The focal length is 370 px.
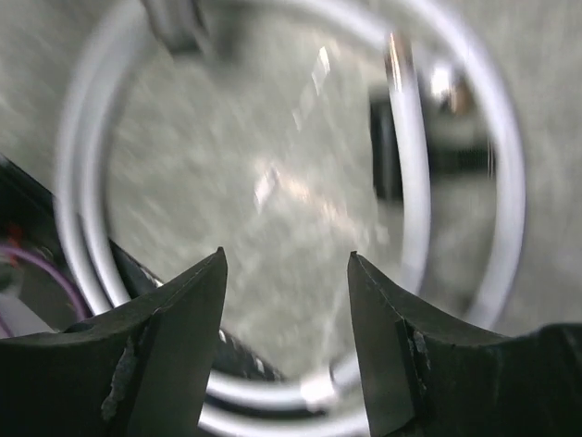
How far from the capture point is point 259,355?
27.9 centimetres

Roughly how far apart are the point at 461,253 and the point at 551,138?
0.251 ft

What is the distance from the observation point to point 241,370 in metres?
0.286

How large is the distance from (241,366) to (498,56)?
0.269 m

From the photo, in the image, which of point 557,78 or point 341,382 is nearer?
point 557,78

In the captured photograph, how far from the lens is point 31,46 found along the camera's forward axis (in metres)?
0.329

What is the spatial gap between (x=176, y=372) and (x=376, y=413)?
5.1cm

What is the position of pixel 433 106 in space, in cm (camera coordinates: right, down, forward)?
(8.2, -6.5, 20.6)

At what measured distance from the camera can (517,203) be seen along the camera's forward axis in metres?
0.194

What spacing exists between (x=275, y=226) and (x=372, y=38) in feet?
0.443

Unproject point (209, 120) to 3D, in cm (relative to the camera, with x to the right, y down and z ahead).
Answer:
(-6.0, -7.1, 26.6)

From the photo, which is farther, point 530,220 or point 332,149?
point 332,149

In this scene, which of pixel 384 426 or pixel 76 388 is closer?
pixel 76 388

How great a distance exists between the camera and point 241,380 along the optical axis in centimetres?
28.6

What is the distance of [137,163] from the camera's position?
0.300 m

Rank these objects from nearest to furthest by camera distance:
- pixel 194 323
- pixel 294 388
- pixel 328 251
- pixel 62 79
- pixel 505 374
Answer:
1. pixel 505 374
2. pixel 194 323
3. pixel 328 251
4. pixel 294 388
5. pixel 62 79

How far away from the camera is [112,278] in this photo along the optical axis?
0.317 m

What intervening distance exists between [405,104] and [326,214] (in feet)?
0.283

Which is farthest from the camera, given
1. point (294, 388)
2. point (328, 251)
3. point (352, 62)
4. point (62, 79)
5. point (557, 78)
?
point (62, 79)

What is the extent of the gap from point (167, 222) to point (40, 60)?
195 mm

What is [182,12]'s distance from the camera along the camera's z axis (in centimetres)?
22.8

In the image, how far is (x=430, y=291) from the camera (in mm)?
222

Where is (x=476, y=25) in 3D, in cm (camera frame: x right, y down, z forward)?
(10.0, -10.4, 19.2)
